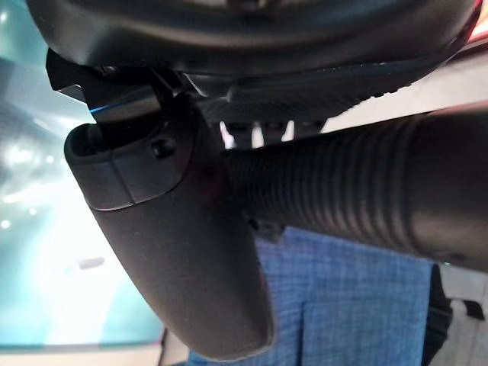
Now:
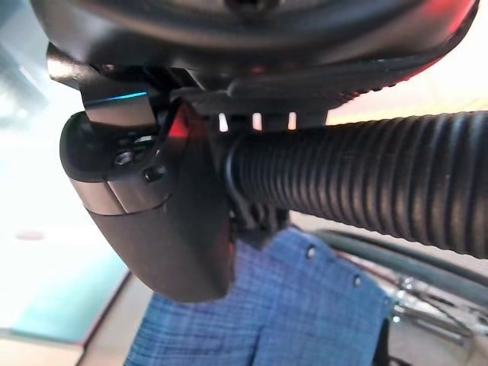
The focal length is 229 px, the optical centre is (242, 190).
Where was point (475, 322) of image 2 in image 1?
out of view
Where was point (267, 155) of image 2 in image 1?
moved
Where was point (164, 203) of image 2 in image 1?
moved
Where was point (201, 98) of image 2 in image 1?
on the gripper
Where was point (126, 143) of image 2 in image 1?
moved
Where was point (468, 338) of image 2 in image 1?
out of view
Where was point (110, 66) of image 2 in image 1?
on the gripper
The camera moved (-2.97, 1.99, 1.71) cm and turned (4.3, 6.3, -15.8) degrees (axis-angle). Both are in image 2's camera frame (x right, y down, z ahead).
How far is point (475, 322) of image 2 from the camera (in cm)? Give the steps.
Match in image 1: out of view, so can't triangulate
Depth ≈ 52.7 cm
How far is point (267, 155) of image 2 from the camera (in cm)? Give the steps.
Match in image 1: it moved, so can't triangulate
Depth ≈ 8.0 cm
